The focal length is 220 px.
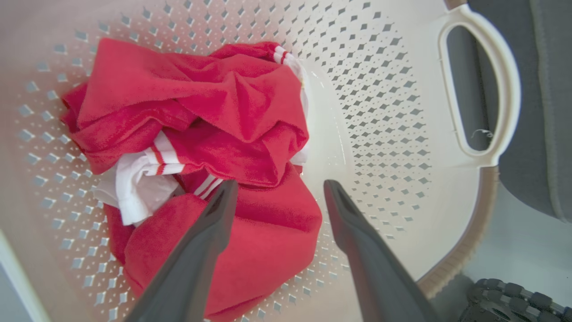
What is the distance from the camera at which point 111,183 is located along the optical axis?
0.155 meters

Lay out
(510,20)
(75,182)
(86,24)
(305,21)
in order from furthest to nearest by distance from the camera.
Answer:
1. (510,20)
2. (305,21)
3. (75,182)
4. (86,24)

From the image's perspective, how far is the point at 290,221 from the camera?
154 millimetres

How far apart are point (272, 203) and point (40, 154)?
152mm

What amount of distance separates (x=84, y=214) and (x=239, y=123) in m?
0.134

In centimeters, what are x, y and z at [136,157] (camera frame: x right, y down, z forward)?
(-10.1, 0.2, 14.7)

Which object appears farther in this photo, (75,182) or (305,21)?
(305,21)

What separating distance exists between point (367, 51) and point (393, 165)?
4.27 inches

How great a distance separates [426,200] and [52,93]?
28.1cm

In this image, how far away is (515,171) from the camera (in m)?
0.296

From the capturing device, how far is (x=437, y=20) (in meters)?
0.144

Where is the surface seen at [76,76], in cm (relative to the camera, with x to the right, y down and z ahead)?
(-14.0, -5.2, 14.1)

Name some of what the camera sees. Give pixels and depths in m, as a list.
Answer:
- looped handle [509,89]: 0.124 m

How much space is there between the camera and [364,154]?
23.9cm

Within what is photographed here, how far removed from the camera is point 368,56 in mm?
196

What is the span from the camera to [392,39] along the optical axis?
0.172 metres

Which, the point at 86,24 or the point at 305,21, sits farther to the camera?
the point at 305,21

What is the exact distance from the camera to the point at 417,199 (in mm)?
184
